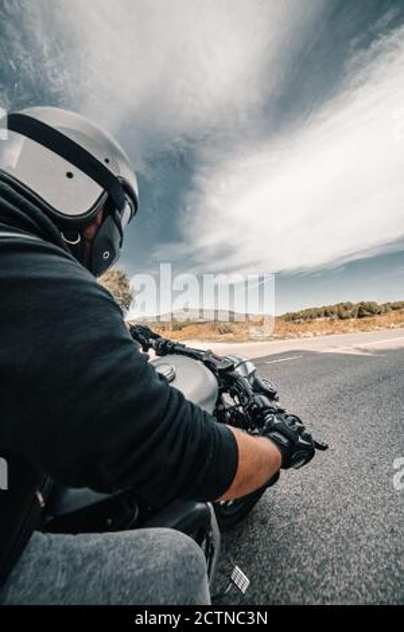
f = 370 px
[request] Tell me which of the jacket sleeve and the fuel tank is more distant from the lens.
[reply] fuel tank
